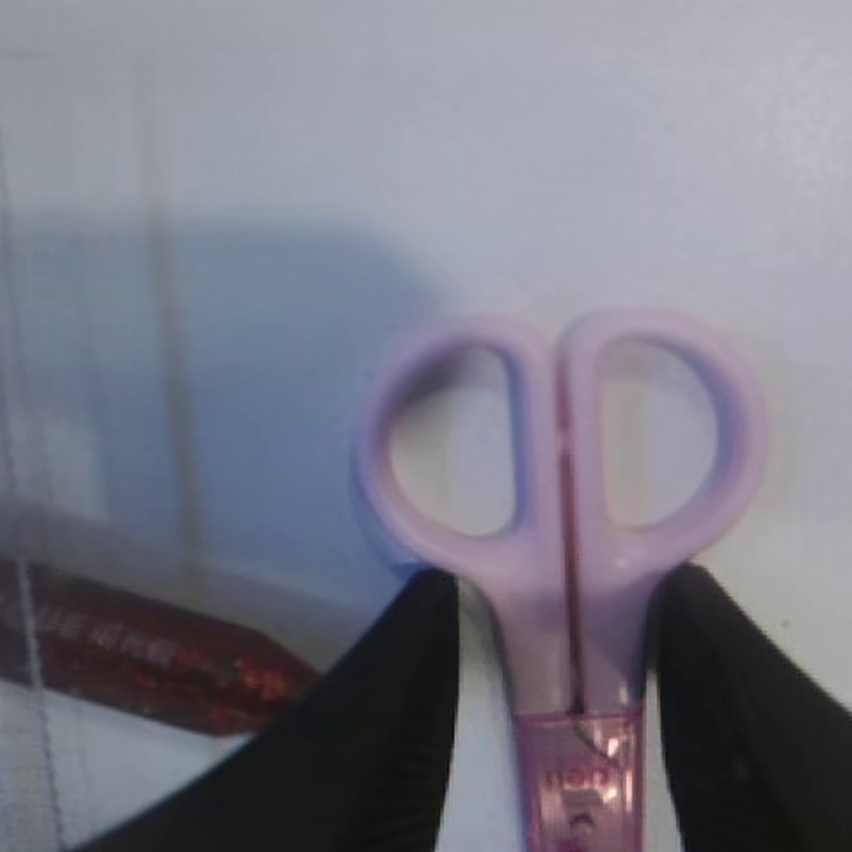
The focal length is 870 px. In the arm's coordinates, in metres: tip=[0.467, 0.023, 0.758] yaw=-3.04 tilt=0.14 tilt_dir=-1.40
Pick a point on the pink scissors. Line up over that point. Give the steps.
Pink scissors: pixel (560, 481)
Going straight down, the gripper lands at: (558, 627)
Offset right in the image ~ 0.000 m
Offset up in the image ~ 0.023 m
Image right, in the arm's axes = (cos(yaw), sin(yaw)) = (cos(-3.04), sin(-3.04)) = (-0.995, -0.101)
Image up, in the arm's axes = (-sin(yaw), cos(yaw)) = (0.101, -0.995)
Move = offset right * image right + offset up * image up = 0.000 * (-0.995, -0.101) + 0.023 * (0.101, -0.995) = (0.002, -0.023) m
Goal = tip + move = (0.467, 0.023) + (0.002, -0.023) = (0.469, 0.000) m
Distance to move = sqrt(0.002**2 + (-0.023)**2) = 0.023 m
Lined up to begin with (within 0.02 m)? 0.023 >= 0.02, so no
